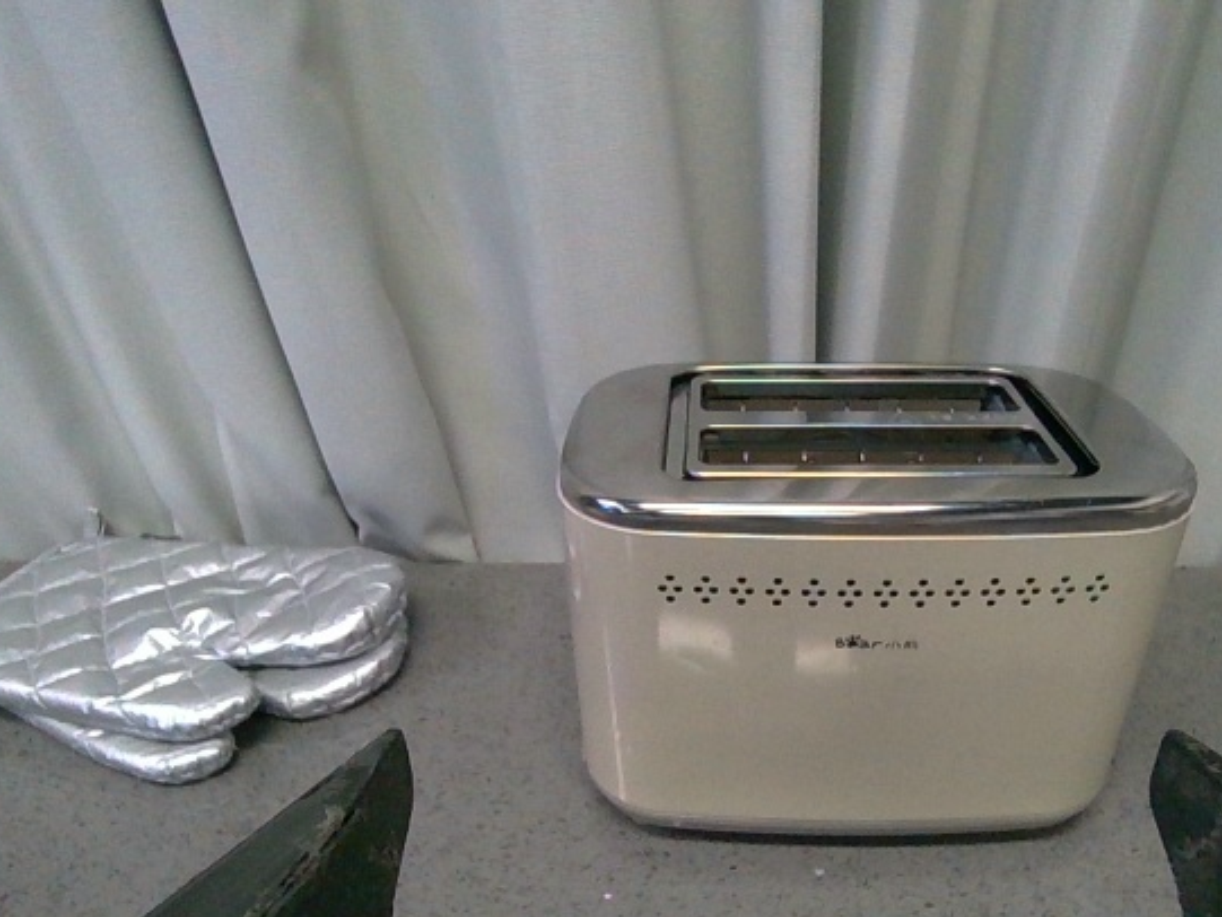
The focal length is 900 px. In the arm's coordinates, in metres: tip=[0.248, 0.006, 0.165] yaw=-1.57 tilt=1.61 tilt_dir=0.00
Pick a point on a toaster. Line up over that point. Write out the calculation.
Toaster: pixel (866, 588)
Spot straight below the gripper: below the picture
Error right in the picture ≈ 0.054 m
Error up in the picture ≈ 0.213 m
Picture right, in the arm's axes = (cos(yaw), sin(yaw)) = (cos(-1.57), sin(-1.57)) = (0.001, -1.000)
Picture up, in the arm's axes = (-sin(yaw), cos(yaw)) = (1.000, 0.001)
Move = error right × picture right + error up × picture up = 0.054 × (0.001, -1.000) + 0.213 × (1.000, 0.001) = (0.213, -0.054) m
Target = tip + move = (0.248, 0.006) + (0.213, -0.054) = (0.461, -0.048) m
Distance to move = √(0.213² + (-0.054)²) = 0.220 m
Already lined up (within 0.02 m)? 0.220 ≥ 0.02, so no
